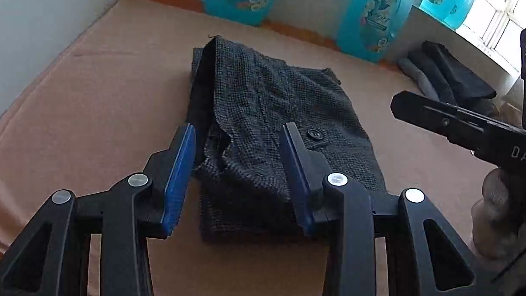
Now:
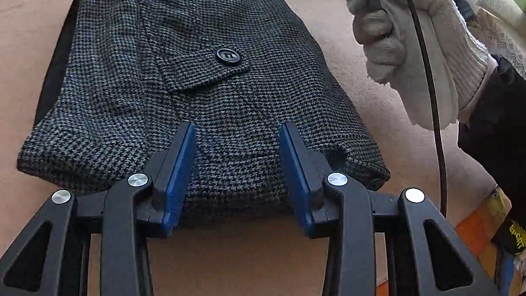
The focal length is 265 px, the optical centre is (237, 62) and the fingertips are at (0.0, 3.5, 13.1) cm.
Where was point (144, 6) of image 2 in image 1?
[260, 94]
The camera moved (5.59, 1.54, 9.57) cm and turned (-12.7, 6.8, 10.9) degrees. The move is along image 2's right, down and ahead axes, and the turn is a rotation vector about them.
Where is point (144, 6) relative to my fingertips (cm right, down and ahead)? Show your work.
Match in image 1: (260, 94)
Lens distortion: too large to triangulate
Depth ≈ 18.1 cm
Right of the camera ≈ -6.8 cm
Down from the camera ≈ -4.1 cm
Offset = (right, down, depth) − fingertips = (-6.8, -4.1, 18.1) − (0.0, 3.5, 13.1) = (-6.8, -7.6, 5.0) cm
Between the fingers? no
